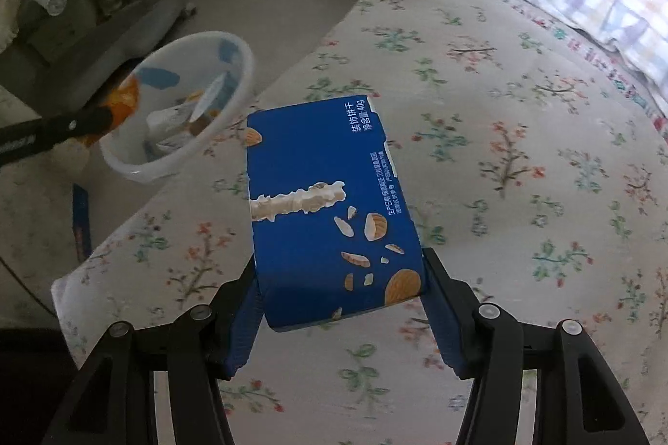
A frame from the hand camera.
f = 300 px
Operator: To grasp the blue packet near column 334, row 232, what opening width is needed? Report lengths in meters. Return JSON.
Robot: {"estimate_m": 0.06}
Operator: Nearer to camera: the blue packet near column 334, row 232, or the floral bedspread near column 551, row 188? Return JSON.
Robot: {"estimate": "blue packet"}
